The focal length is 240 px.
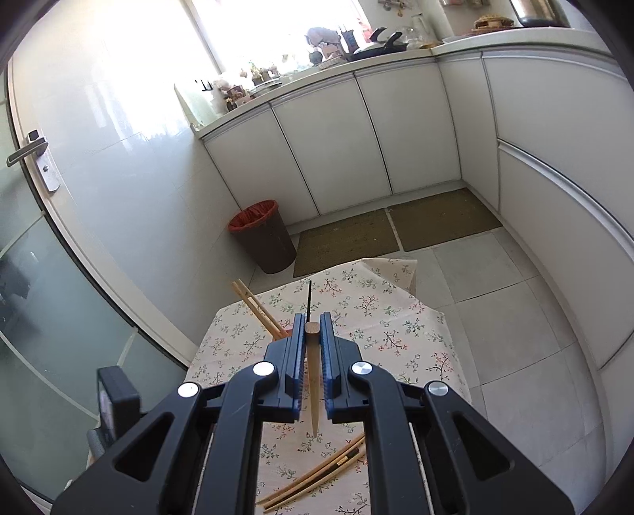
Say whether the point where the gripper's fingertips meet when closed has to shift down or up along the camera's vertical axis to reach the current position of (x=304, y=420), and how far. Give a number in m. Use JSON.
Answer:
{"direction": "down", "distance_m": 0.246}

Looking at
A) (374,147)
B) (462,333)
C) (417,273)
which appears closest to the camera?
(462,333)

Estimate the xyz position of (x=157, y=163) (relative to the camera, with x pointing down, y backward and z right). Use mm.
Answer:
(-384, -752, -602)

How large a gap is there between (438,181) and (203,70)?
1.594 metres

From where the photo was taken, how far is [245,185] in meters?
1.206

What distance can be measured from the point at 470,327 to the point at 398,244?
50.4cm

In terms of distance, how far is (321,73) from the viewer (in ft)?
2.673

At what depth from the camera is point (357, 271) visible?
59.0 centimetres

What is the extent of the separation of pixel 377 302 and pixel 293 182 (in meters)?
0.859

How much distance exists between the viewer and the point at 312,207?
4.194 ft

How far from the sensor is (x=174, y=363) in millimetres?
555

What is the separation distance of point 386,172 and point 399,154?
11.4 cm

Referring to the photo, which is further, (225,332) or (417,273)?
(417,273)

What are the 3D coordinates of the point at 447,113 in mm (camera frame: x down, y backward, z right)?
(-696, -862, 634)

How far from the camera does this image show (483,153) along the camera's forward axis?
0.741 m

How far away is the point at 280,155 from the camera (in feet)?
3.593

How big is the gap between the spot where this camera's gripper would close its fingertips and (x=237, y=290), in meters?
0.312

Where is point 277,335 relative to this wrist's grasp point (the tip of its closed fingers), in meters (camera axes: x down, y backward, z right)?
(0.091, -0.282, -0.063)

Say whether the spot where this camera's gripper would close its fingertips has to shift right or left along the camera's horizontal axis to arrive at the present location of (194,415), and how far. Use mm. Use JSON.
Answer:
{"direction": "left", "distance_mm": 35}

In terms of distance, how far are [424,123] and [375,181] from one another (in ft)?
1.294

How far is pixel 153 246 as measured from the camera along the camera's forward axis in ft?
2.291

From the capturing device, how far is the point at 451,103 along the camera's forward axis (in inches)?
31.99

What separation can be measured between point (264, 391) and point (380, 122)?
3.789ft

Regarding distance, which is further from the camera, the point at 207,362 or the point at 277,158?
the point at 277,158

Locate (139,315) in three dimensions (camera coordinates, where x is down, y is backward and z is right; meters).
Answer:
(0.132, -0.479, -0.425)

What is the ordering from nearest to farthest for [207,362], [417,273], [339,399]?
[339,399] < [207,362] < [417,273]
